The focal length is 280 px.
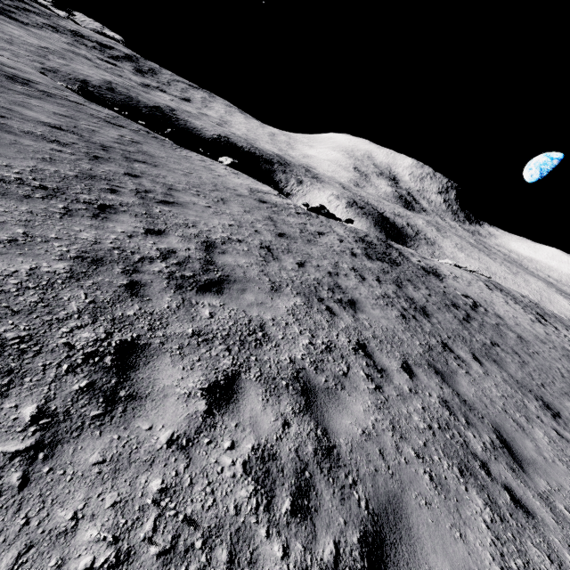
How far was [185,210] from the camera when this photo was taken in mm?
7996

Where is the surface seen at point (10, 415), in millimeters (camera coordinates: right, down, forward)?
(-1905, 904, 1976)

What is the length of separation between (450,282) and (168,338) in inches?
740

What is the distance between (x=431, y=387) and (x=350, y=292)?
11.7 feet

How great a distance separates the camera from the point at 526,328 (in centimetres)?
1609

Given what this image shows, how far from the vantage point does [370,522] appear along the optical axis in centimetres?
252

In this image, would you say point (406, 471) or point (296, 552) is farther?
point (406, 471)

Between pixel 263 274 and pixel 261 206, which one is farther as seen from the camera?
pixel 261 206

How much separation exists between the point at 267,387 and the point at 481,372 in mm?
6924

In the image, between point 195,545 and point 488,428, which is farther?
point 488,428

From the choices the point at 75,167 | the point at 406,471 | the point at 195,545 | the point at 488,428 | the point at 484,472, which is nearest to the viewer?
the point at 195,545

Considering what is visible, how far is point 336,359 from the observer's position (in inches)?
186

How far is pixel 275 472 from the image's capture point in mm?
2514

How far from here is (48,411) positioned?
82.8 inches

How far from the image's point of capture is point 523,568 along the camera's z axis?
2834 millimetres

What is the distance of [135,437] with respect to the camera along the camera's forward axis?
223 centimetres

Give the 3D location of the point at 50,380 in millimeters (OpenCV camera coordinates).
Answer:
(-1901, 776, 2309)

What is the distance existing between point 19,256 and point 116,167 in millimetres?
6350

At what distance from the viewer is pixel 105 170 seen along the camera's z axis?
778 centimetres

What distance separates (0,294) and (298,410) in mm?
3279

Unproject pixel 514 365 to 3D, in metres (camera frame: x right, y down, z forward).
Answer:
(7.60, 2.67, 9.45)

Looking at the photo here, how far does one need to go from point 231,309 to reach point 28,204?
11.5 feet

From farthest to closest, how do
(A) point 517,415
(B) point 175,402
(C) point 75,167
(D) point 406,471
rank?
(C) point 75,167 → (A) point 517,415 → (D) point 406,471 → (B) point 175,402
